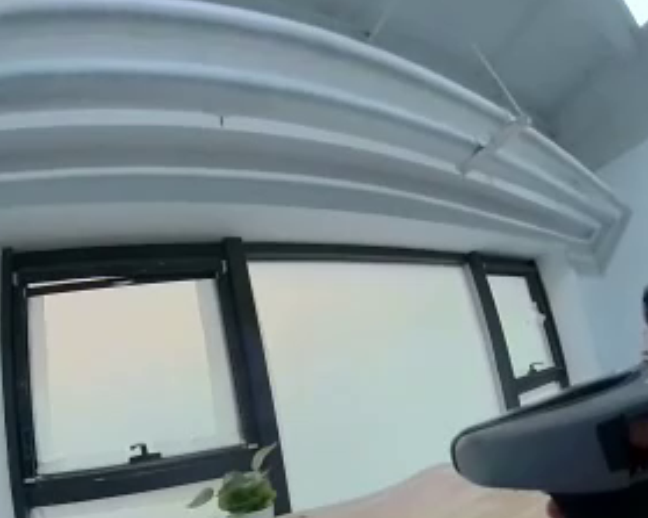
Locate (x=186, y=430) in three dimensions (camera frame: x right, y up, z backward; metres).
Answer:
(-0.468, -0.609, -1.078)

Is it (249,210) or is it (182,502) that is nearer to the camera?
(182,502)

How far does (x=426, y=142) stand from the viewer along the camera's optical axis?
5.101 ft

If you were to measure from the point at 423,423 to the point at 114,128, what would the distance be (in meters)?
1.814

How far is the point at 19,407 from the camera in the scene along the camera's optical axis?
2.480 ft

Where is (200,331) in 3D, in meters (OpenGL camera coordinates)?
(-0.469, -0.271, -1.284)

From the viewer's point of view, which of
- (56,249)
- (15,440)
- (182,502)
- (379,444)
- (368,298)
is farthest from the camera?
(368,298)

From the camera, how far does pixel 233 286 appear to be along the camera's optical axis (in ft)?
4.419

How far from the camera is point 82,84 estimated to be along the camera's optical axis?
802 mm

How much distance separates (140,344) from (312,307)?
774mm

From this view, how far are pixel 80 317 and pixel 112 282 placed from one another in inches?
7.12

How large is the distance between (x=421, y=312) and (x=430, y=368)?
30.5 cm

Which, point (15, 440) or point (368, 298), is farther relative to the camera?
point (368, 298)

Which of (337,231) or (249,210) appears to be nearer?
(249,210)

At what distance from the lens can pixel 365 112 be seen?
1314 mm

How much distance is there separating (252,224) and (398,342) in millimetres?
942

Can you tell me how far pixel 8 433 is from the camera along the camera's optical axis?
68.2 centimetres

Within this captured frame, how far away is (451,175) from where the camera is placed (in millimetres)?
1954

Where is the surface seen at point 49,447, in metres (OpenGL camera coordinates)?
(-0.875, -0.592, -0.790)

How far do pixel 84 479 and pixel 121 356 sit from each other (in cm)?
46.2

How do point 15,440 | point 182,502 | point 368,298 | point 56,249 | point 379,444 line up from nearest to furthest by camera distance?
point 15,440
point 182,502
point 56,249
point 379,444
point 368,298

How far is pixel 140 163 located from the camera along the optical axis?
1.111 m

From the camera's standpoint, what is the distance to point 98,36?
729 millimetres
